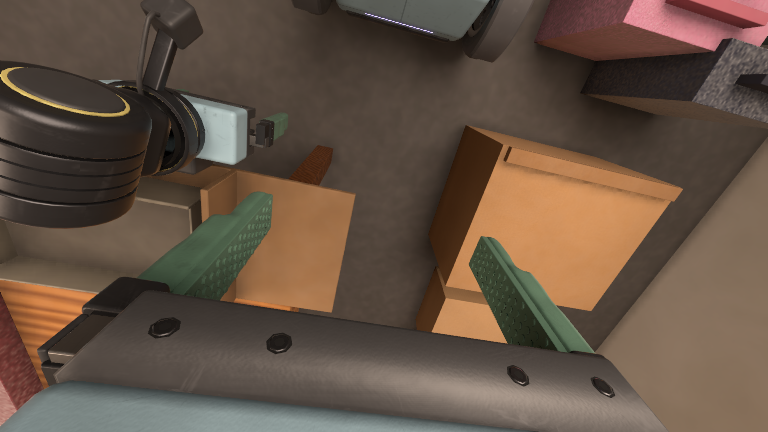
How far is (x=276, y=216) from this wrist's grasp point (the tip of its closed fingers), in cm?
28.5

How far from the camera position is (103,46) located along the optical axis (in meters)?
0.92

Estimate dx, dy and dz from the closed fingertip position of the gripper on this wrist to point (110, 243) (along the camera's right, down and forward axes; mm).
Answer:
(-382, 30, 246)

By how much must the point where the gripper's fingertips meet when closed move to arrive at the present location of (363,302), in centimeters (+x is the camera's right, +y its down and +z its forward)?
(-10.0, 42.6, 126.7)

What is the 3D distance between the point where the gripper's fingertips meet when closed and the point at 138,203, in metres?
0.39

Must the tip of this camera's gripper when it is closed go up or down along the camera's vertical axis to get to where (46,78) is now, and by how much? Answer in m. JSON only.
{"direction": "up", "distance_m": 0.078}

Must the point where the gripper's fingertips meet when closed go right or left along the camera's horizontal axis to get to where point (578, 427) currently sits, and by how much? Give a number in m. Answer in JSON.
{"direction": "right", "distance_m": 0.040}

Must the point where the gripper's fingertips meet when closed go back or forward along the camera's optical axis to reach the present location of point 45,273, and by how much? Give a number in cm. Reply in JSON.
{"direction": "forward", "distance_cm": 23.5}

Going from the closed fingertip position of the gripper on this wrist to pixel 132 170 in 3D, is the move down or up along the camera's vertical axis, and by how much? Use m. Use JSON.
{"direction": "up", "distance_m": 0.036}

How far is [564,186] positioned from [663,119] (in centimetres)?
66.9

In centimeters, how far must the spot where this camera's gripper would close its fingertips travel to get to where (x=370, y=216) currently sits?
105.9

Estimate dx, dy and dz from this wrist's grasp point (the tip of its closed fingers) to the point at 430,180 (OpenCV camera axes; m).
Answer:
(0.192, -0.152, 0.993)

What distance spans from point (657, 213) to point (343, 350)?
3.730 feet

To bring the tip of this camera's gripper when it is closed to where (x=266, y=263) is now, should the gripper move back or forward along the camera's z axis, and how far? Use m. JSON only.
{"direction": "forward", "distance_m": 0.278}

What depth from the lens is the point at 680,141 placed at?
3.616 feet

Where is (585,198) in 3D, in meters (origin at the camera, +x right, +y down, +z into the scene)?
(0.580, -0.050, 0.813)

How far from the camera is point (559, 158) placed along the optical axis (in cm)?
74.8

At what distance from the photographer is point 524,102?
1025mm

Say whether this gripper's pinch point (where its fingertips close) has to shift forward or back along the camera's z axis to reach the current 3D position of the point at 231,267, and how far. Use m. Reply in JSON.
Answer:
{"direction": "back", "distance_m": 0.049}

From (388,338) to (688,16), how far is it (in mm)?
954
